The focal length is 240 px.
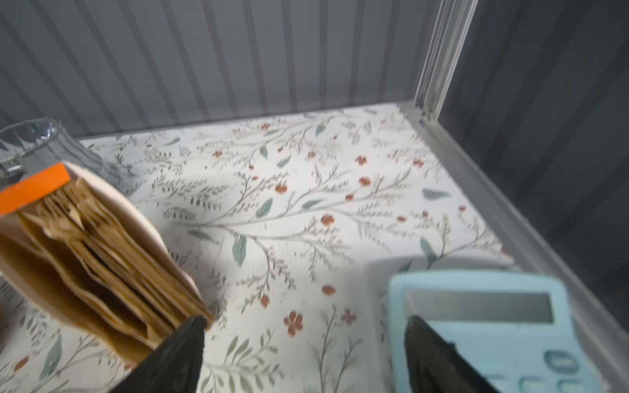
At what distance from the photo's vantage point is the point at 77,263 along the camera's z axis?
0.478ft

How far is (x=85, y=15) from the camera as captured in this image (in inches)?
12.58

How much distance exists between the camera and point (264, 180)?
310 millimetres

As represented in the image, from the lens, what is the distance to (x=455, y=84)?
40.2cm

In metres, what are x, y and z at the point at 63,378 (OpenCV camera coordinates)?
(-0.192, 0.130, 0.174)

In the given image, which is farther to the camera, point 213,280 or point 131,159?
point 131,159

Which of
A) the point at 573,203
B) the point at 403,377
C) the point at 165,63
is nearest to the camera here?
the point at 403,377

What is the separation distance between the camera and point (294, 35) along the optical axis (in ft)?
1.226

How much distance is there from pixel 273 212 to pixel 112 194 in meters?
0.150

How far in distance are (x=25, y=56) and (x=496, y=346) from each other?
2.160ft

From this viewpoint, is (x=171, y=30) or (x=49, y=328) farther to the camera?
(x=171, y=30)

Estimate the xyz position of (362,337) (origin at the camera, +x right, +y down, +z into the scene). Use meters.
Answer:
(0.037, 0.104, 0.190)

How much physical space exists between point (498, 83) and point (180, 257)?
17.27 inches

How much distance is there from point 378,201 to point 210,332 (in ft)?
0.681

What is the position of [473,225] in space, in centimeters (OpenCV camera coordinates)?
(16.7, 2.8, 25.5)

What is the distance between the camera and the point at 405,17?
14.92 inches

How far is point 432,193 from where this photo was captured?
0.286 meters

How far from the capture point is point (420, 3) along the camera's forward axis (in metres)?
0.369

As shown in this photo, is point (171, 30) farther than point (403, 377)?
Yes

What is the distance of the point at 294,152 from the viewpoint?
1.143 ft

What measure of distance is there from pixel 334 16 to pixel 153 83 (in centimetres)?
31.8

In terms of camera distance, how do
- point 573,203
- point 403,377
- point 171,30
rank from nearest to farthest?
point 403,377 < point 573,203 < point 171,30

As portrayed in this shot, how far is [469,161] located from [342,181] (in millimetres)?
212
